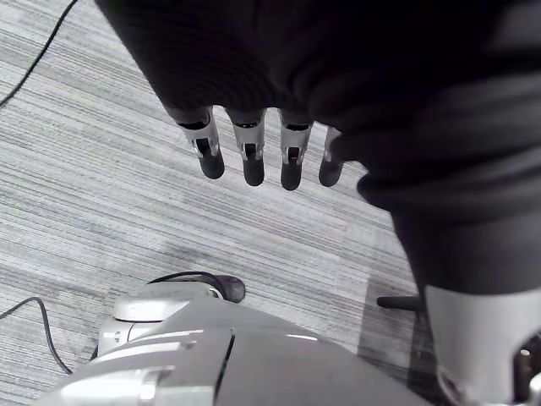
range to the grey striped floor near (101,168) (cm)	54.9
the spot at pixel (217,326)-the spot at pixel (298,308) closer to camera	spot at pixel (217,326)
the spot at pixel (143,294) or the spot at pixel (44,259) in front	spot at pixel (143,294)
the spot at pixel (158,241) → the grey striped floor near (101,168) length (cm)	20.1
measured distance the spot at pixel (180,249) to the spot at pixel (44,259) (cm)	23.9
Euclidean the spot at pixel (217,326)–the spot at pixel (143,294) (cm)	11.0
d(the spot at pixel (298,308), the spot at pixel (225,209)) (cm)	28.6
